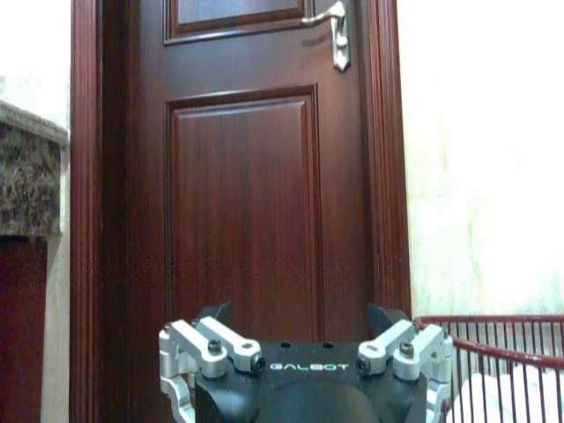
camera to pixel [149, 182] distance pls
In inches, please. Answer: 32.7
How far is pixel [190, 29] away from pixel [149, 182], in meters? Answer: 0.362
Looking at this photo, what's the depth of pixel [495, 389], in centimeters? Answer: 45.9
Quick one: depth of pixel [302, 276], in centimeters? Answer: 77.4
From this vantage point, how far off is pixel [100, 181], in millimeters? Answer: 739
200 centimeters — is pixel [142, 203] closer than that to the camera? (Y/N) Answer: Y
